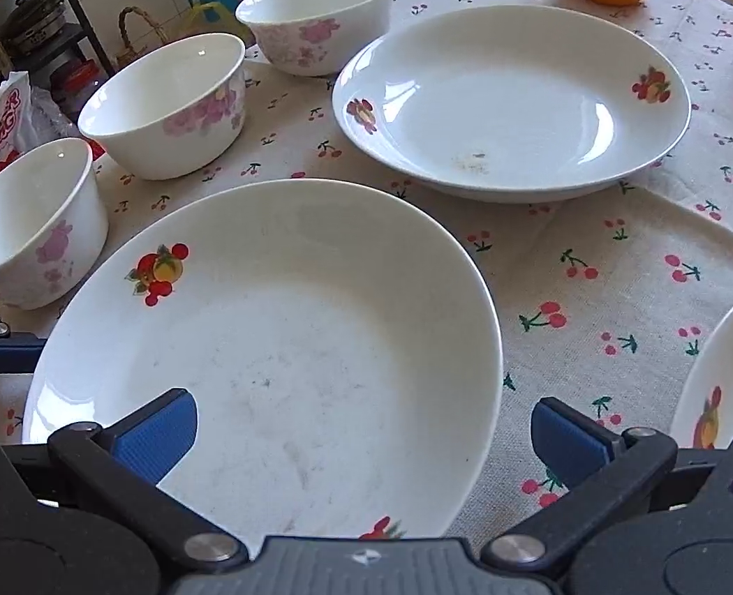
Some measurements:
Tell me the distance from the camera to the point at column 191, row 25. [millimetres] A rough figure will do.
Approximately 1185 mm.
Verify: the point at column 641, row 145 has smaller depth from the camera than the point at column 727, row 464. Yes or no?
No.
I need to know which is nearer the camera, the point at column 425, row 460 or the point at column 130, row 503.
The point at column 130, row 503.
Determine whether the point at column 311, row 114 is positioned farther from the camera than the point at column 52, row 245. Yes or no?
Yes.
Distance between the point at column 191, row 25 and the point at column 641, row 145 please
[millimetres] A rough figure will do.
1306 mm or so.
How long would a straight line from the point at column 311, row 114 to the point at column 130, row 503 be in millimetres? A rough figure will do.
Straight line: 278 mm.
